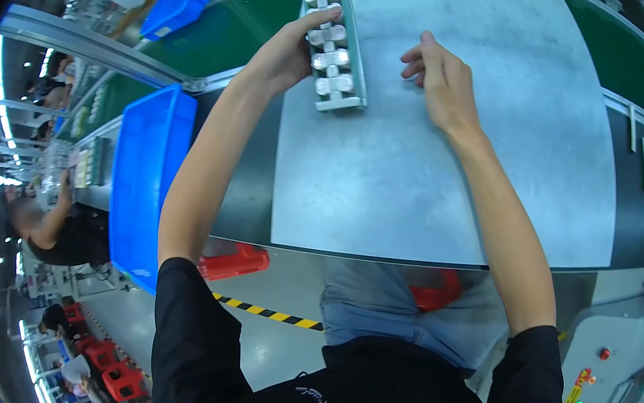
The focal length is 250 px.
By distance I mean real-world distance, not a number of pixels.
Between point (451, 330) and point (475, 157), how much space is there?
1.286 ft

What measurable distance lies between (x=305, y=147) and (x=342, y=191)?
0.084 m

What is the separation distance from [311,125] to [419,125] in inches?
5.94

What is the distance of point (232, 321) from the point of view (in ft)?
1.013

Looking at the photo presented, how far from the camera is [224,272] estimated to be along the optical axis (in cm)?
107.6

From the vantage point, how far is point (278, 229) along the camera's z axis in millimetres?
362

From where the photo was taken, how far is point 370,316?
46.6 centimetres

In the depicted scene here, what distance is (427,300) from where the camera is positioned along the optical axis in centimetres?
57.6

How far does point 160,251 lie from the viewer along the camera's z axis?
0.870 ft

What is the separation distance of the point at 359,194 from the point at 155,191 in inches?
15.11

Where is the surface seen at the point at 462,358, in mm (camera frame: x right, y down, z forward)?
(300, 341, 400)

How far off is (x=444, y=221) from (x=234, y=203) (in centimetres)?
33.5

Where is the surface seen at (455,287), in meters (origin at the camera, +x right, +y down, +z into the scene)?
(0.442, 0.284, 0.712)

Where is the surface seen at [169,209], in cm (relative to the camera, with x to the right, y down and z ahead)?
(-18.2, 0.8, 25.9)

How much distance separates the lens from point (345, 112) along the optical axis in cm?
33.2

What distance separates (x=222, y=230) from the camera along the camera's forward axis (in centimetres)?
42.3

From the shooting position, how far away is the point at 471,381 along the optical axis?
0.409 m
